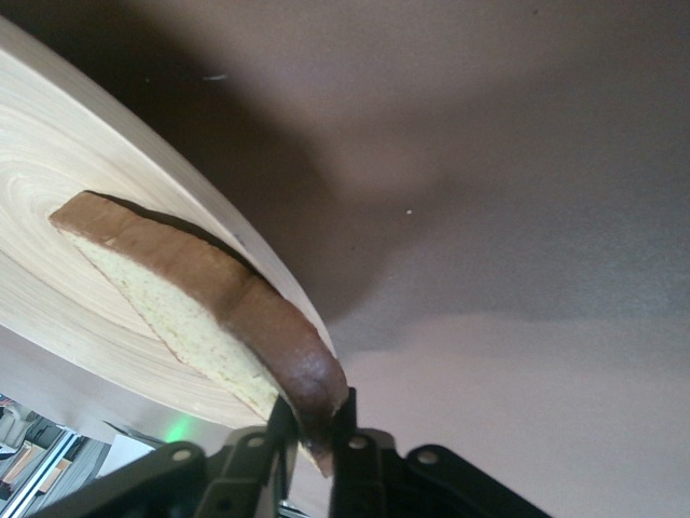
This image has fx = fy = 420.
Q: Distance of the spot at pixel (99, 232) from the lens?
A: 15.1 centimeters
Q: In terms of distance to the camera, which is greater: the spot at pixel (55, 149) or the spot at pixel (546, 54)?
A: The spot at pixel (55, 149)
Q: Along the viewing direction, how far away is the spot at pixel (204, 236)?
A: 14.5 centimeters
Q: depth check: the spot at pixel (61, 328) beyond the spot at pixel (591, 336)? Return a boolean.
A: True
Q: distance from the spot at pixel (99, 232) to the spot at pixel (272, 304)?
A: 7.4 centimeters
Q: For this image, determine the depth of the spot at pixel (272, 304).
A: 12.9 centimeters
